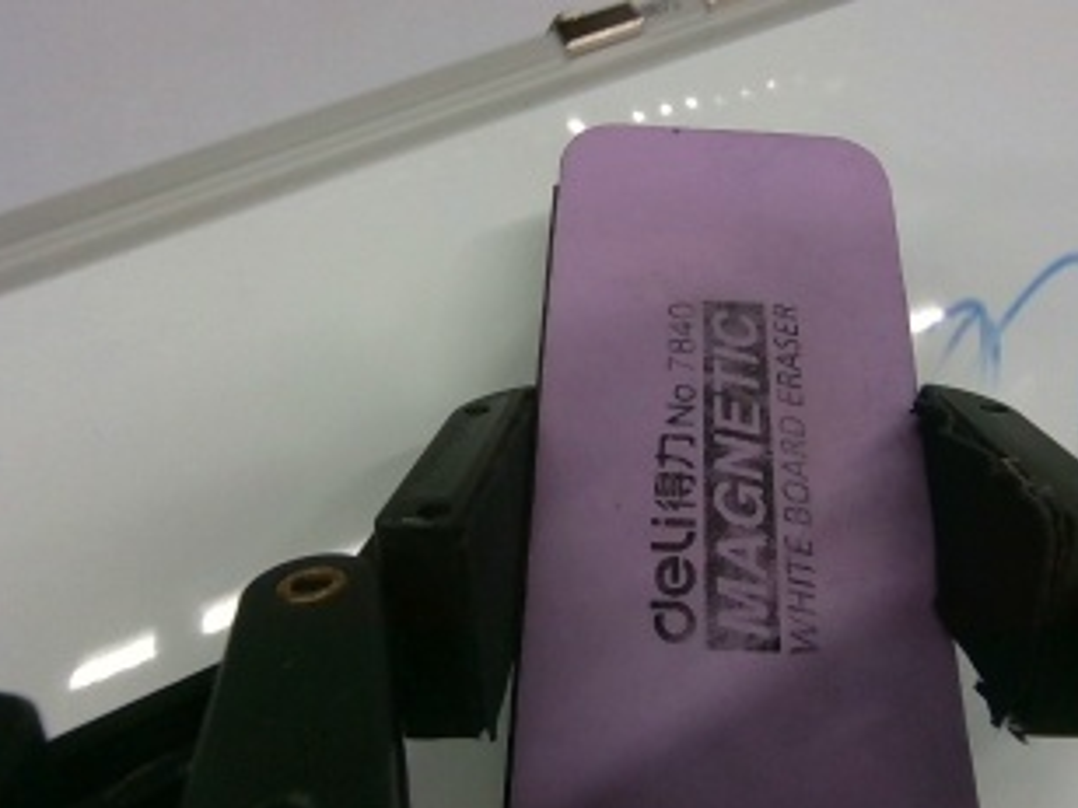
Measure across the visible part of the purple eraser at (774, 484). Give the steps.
Physical span ≈ 4.5 cm
Endpoints: (537, 484), (925, 484)
Apparent span = 925 - 537 = 388 px
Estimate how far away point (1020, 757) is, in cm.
10.7
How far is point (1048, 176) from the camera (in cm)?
15.3
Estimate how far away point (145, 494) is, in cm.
12.5
